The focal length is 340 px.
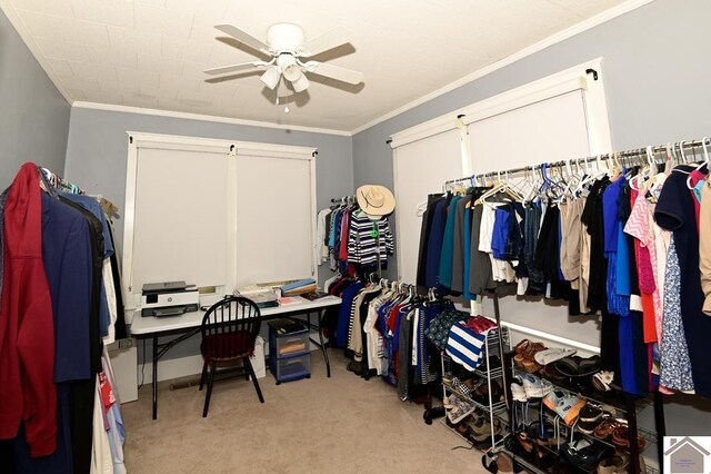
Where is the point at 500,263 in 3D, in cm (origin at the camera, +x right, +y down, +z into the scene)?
(91, 16, 217)

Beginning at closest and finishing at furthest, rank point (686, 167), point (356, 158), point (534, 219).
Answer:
1. point (686, 167)
2. point (534, 219)
3. point (356, 158)

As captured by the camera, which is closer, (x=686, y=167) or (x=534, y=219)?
(x=686, y=167)

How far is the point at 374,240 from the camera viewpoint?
11.8 feet

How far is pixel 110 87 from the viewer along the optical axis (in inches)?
115

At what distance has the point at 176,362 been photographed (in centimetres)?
349

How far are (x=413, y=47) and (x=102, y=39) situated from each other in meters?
2.04

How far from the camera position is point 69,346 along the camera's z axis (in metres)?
1.48

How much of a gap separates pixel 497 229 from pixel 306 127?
2.88 meters

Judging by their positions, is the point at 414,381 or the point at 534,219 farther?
the point at 414,381

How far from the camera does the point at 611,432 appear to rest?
1.71m

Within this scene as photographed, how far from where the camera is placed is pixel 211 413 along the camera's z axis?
276cm

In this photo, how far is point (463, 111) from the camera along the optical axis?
2.90 m

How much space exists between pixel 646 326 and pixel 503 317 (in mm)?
1198

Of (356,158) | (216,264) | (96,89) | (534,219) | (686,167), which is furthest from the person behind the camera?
(356,158)

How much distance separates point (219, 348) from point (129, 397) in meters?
1.01

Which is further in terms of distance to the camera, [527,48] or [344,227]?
[344,227]

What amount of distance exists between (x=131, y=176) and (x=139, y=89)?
2.78 feet

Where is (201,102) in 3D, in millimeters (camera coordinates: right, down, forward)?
(-1481, -1289, 3314)

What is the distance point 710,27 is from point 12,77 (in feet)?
12.2

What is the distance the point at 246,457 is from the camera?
86.7 inches

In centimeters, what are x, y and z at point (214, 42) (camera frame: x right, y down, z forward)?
(-92, -127, 226)

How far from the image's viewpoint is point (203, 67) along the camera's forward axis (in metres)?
2.60
